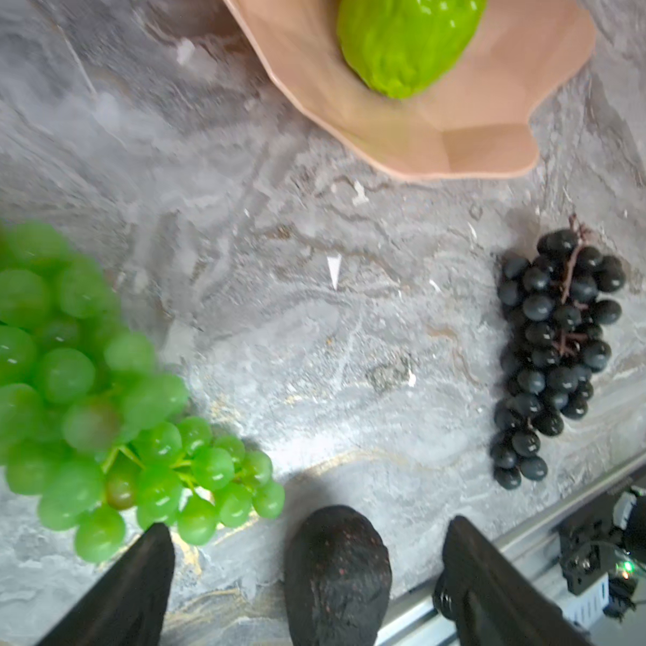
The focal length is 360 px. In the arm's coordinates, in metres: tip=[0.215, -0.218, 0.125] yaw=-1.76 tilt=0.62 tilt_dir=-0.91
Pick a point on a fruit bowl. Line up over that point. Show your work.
Fruit bowl: pixel (456, 131)
Going straight down, the gripper lands at: (217, 433)
Offset right in the image ≈ 0.140 m
Offset up in the image ≈ 0.164 m
Image right, in the arm's axes = (cos(yaw), sin(yaw)) = (cos(-1.76), sin(-1.76)) = (-0.188, -0.982)
Image up, in the arm's axes = (-sin(yaw), cos(yaw)) = (0.982, -0.188)
Move = offset right × image right + offset up × image up = 0.140 × (-0.188, -0.982) + 0.164 × (0.982, -0.188) = (0.135, -0.168) m
Target = tip + move = (0.215, -0.218) + (0.135, -0.168) = (0.350, -0.386) m
Length of the move = √(0.135² + (-0.168)²) = 0.216 m
Lined up to begin with (within 0.02 m)? 0.216 ≥ 0.02, so no
